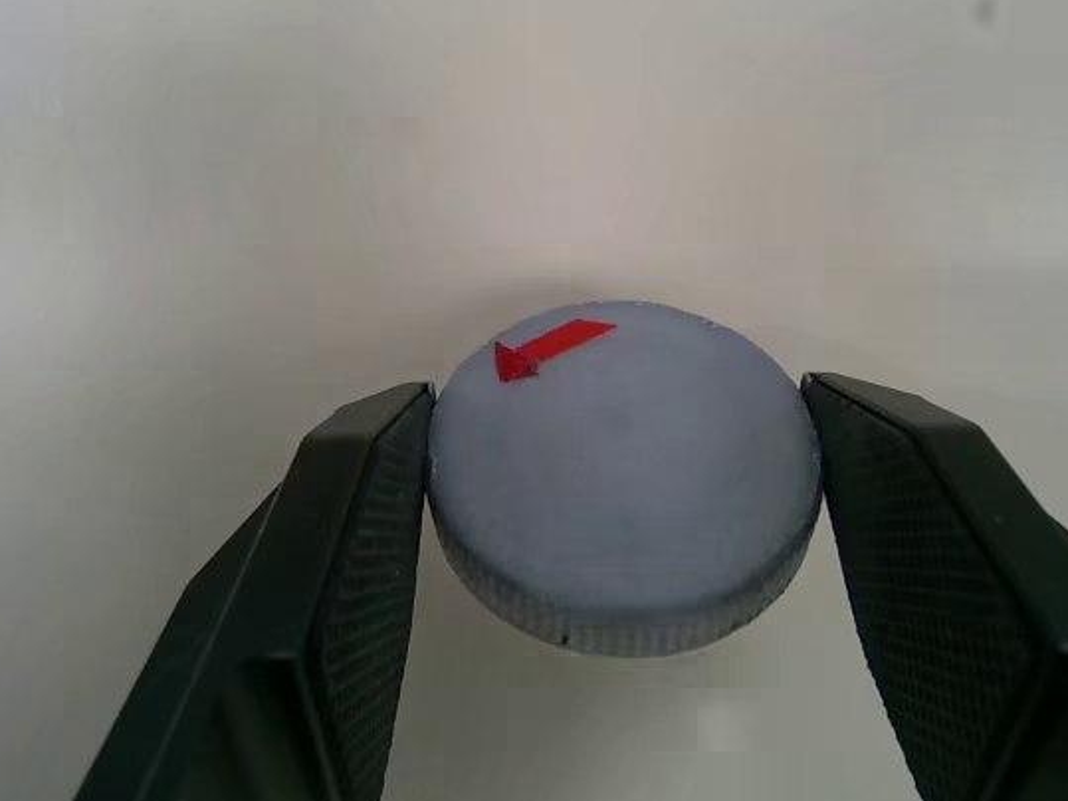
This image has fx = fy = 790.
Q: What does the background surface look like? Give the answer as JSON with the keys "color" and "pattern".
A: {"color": "off-white", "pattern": "plain"}
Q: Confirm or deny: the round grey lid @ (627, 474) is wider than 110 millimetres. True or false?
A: False.
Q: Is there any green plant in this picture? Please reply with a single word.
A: No
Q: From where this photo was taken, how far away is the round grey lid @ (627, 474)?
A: Roughly 86 millimetres.
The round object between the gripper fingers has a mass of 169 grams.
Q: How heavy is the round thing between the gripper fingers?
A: The round object has a mass of 169 grams.
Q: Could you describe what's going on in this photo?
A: Two dark gripper fingers with textured inner pads are on either side of a round grey lid-like object with a ridged edge. A red arrow marks the top of the object, near its far edge. The background is a plain, pale surface that looks slightly blurry.
